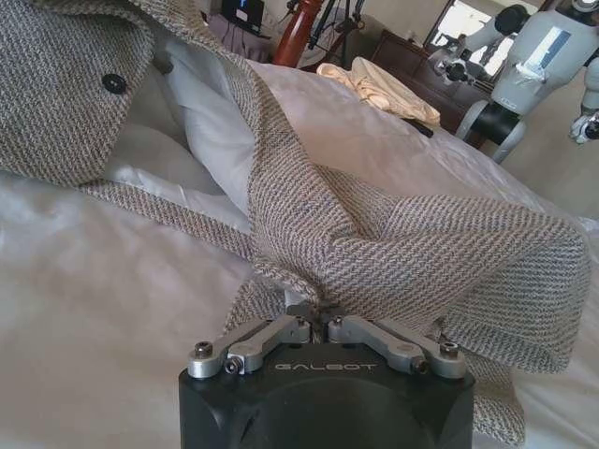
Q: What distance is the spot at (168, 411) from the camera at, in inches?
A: The spot at (168, 411) sits about 8.3 inches away.
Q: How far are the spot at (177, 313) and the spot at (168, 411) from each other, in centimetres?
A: Approximately 7.2 centimetres.
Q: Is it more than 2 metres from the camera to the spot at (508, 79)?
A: No
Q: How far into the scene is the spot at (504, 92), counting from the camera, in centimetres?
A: Looks like 160.4 centimetres.
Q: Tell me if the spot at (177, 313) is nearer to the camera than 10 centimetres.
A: No
